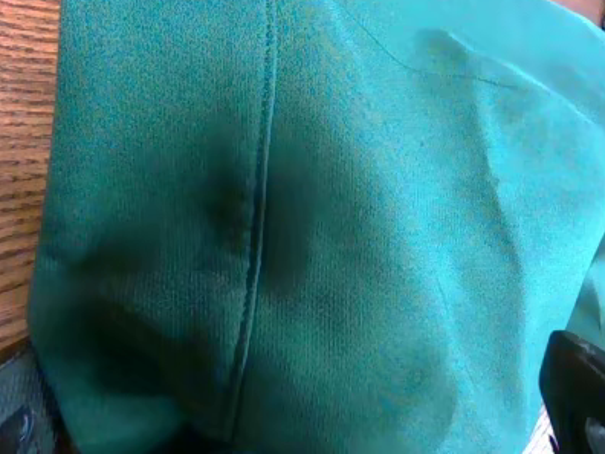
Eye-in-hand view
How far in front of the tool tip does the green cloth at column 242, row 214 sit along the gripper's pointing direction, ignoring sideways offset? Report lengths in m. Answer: Measured along the approach axis, the fingertips are short of the green cloth at column 242, row 214 by 0.017 metres.
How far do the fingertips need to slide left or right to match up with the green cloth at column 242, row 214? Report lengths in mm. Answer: The left/right displacement of the green cloth at column 242, row 214 relative to the tool tip is 12 millimetres to the left.
